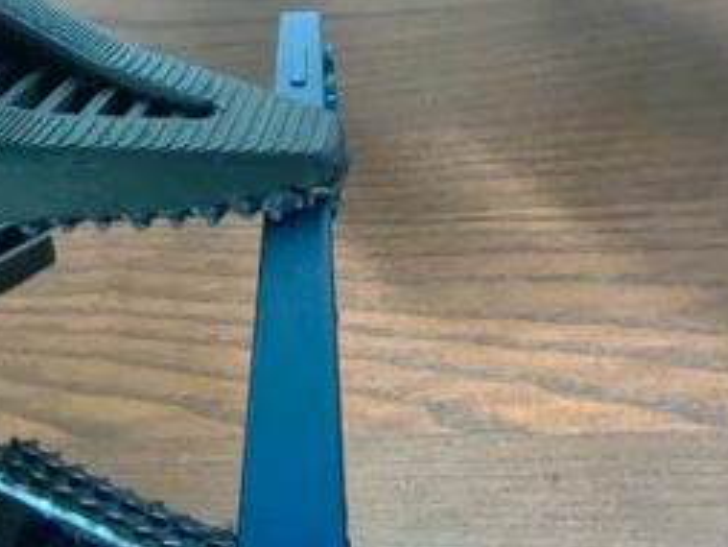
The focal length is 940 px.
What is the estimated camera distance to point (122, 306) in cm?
42.8

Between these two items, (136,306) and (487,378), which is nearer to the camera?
(487,378)

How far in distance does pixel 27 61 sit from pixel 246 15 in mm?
357

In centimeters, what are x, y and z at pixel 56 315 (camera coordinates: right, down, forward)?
(-14.8, 2.0, 43.6)

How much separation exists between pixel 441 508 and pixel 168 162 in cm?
28.6

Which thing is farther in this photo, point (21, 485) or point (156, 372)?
point (156, 372)

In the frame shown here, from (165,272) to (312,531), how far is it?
0.36 m

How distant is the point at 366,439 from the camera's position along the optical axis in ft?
1.24

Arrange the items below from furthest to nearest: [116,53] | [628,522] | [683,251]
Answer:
[683,251]
[628,522]
[116,53]

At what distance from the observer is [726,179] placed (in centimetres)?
37.2

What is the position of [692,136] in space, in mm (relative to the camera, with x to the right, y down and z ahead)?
(128, -53, 381)

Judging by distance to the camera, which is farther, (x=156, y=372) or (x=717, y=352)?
(x=156, y=372)

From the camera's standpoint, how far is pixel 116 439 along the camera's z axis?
0.41m

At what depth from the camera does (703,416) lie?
346mm

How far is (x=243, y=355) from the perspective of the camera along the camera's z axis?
1.324ft

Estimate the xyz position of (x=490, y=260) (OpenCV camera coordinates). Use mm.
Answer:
(51, -5, 387)

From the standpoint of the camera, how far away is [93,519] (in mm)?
162

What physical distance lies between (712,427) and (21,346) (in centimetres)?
30.5

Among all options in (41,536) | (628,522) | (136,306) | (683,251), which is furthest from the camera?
(136,306)

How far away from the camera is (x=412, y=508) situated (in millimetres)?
363

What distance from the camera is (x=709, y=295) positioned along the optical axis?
36.0 centimetres

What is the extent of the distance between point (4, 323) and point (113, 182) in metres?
0.38

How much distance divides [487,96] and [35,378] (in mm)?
243
